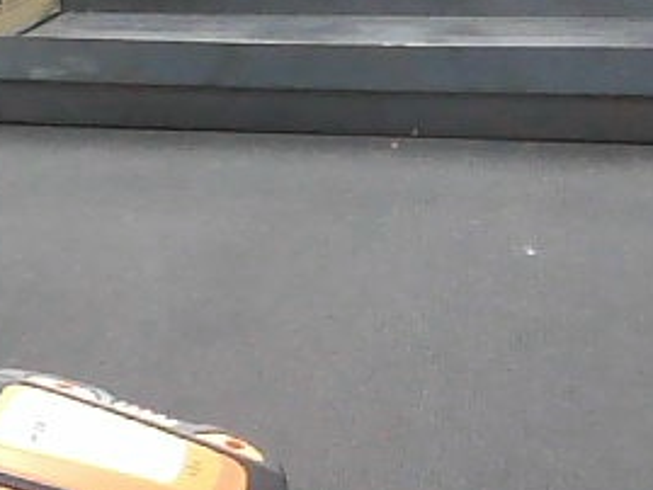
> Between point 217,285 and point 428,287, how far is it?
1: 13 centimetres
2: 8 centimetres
1
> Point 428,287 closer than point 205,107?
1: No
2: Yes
2
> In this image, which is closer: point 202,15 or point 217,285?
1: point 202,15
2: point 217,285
2
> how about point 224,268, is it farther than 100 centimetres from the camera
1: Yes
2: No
2
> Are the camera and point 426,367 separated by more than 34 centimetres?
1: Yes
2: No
1
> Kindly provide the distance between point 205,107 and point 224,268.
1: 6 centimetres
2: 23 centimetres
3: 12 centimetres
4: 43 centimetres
2
